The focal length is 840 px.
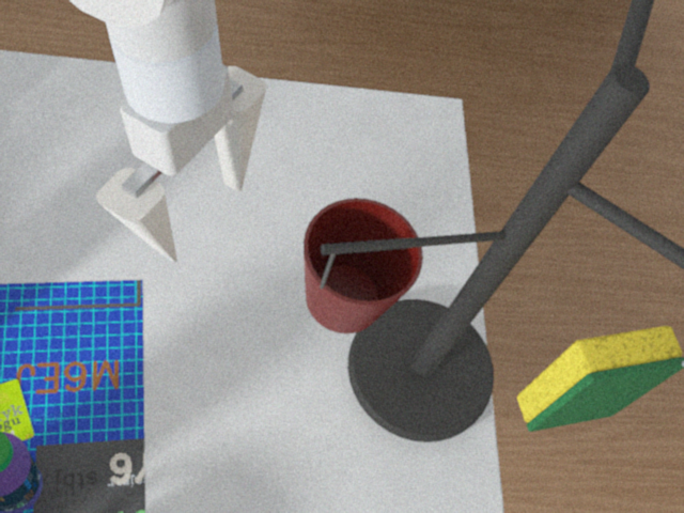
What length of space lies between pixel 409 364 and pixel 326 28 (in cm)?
135.7

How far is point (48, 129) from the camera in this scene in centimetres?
82.8

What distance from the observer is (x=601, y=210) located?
0.477 metres

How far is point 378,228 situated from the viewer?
0.616 meters

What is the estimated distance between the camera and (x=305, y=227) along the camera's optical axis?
82.7 cm

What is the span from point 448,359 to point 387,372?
60 mm

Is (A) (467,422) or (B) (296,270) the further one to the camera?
(B) (296,270)

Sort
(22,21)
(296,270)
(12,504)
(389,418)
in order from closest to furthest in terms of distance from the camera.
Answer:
(12,504), (389,418), (296,270), (22,21)

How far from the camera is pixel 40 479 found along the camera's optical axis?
65.7cm

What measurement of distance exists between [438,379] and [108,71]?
0.466 meters

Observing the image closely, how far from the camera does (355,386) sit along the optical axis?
2.442 ft

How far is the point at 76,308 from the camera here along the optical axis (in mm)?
745

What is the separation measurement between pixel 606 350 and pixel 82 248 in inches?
19.21

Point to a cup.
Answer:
[357, 267]

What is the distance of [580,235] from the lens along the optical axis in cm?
180.4

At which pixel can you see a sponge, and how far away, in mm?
(600, 377), 488 mm

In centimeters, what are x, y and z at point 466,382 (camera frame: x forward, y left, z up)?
(76.3, -11.4, -11.5)

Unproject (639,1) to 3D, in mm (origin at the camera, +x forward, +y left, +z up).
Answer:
(445, -158, 135)
